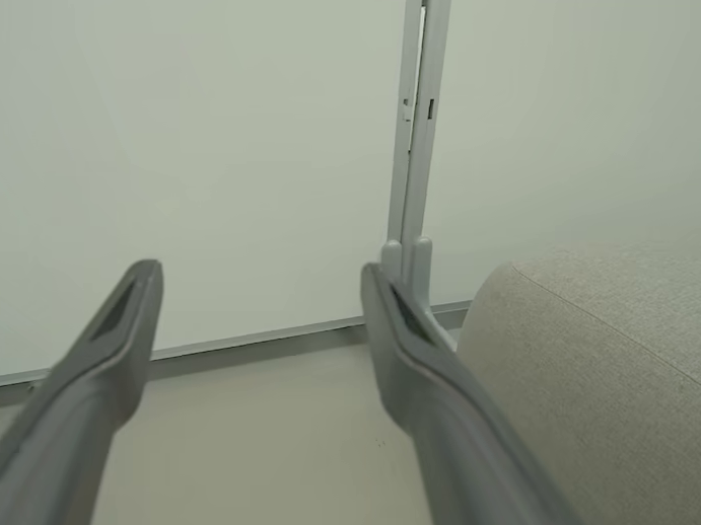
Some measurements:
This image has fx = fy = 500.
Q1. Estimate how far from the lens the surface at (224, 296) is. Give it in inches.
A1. 34.9in.

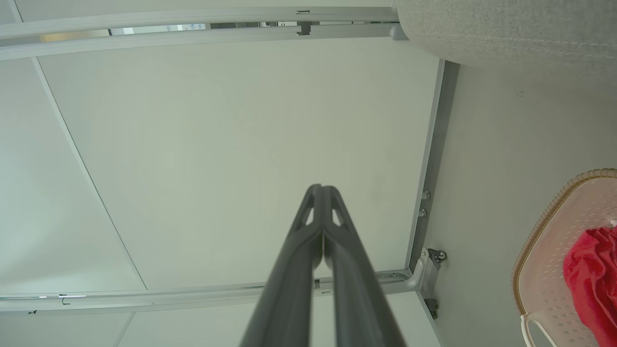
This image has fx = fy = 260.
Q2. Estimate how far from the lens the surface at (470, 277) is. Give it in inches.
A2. 31.3in.

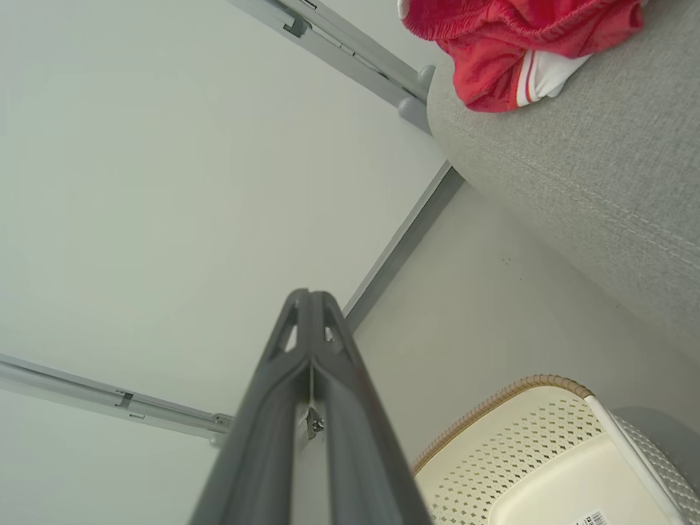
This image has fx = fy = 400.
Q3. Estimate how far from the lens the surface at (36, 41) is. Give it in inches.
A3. 24.2in.

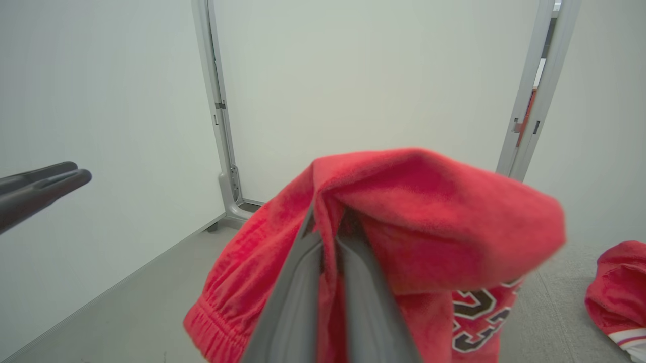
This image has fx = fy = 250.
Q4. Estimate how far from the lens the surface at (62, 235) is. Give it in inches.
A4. 21.1in.

